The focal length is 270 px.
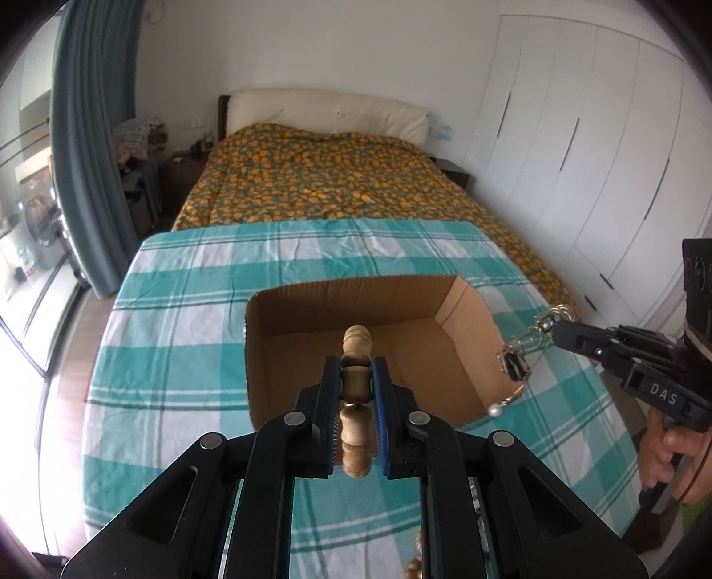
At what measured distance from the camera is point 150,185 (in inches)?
60.09

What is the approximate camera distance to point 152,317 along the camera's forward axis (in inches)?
13.74

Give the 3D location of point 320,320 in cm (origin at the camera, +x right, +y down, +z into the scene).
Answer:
(-4.5, 3.4, 36.7)

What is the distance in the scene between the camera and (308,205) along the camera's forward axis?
1.25 metres

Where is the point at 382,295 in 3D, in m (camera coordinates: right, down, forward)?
(0.039, -0.001, 0.367)

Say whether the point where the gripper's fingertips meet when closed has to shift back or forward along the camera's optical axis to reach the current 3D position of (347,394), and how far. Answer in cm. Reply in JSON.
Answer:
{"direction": "back", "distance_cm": 1.8}

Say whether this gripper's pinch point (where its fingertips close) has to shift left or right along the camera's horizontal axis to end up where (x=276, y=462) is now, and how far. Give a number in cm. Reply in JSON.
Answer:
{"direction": "left", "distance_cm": 1.9}

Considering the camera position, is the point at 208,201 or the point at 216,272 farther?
the point at 208,201

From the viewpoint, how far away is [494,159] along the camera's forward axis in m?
2.14

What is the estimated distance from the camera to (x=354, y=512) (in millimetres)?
222

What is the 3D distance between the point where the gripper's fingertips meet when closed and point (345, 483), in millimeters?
203

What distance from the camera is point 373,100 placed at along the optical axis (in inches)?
71.08

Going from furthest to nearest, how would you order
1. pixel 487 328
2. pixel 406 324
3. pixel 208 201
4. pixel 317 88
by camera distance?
pixel 317 88, pixel 208 201, pixel 406 324, pixel 487 328

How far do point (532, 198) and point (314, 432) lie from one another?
2.45 m

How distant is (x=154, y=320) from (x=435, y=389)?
43.0cm

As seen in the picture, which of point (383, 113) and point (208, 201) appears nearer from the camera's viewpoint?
point (208, 201)

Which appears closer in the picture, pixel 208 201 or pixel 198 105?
pixel 208 201

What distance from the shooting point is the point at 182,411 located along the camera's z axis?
0.26m

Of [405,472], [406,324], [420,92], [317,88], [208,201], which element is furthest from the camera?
[420,92]

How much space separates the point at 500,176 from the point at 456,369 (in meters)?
2.44

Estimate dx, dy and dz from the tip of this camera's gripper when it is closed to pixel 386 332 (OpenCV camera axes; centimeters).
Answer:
(4.8, 2.1, 27.3)

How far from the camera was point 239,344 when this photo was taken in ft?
1.15

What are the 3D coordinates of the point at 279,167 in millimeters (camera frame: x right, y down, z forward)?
(-475, -812, 1573)

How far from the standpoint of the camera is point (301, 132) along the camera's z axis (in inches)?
68.34

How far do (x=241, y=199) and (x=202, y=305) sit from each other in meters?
1.05

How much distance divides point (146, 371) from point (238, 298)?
0.19 meters

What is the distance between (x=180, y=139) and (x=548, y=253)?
122.95 inches
